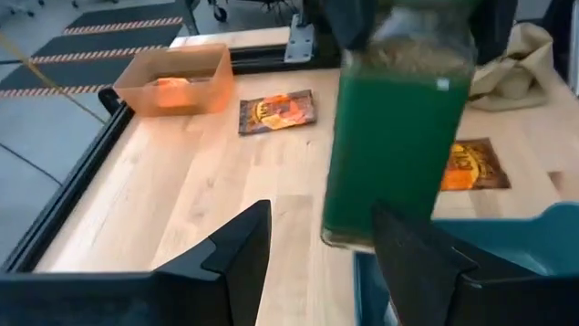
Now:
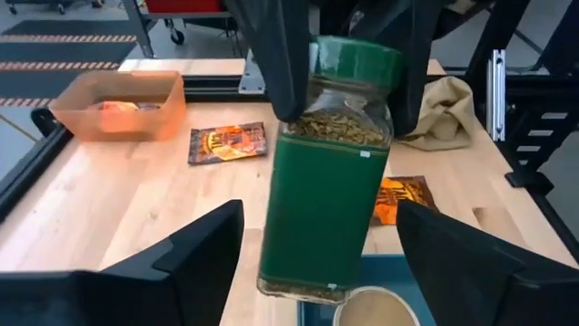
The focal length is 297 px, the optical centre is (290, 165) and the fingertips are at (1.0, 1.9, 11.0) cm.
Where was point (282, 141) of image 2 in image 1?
[346, 77]
